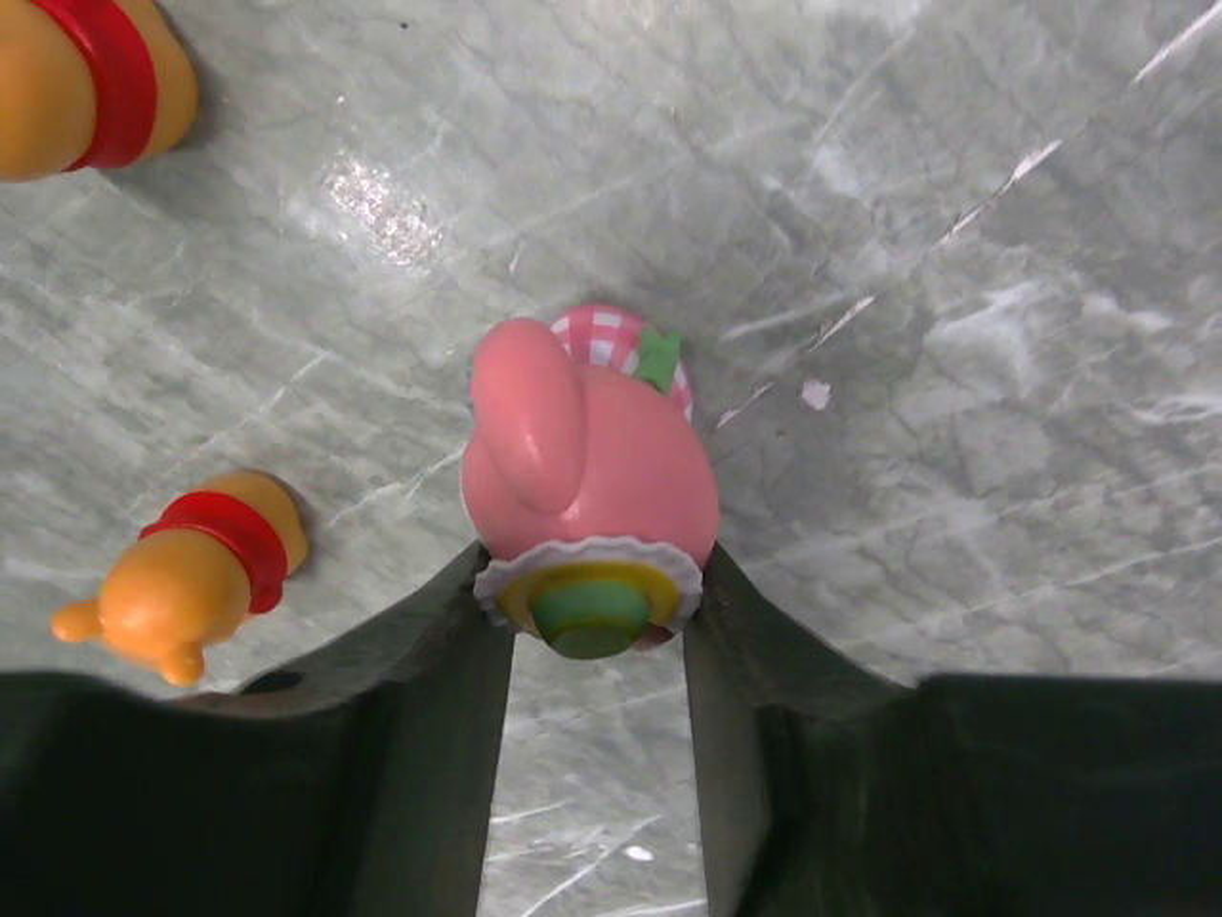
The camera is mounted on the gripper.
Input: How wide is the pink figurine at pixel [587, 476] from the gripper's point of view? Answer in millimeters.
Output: I'd say 37 millimeters.
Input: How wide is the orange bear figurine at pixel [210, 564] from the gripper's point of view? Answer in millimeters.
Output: I'd say 25 millimeters.
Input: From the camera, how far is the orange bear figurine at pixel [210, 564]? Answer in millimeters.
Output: That's 133 millimeters.
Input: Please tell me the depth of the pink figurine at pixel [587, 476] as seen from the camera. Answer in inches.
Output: About 4.1 inches from the camera.
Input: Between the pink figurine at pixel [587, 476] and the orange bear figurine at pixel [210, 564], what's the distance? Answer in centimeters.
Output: My estimate is 7.7 centimeters.
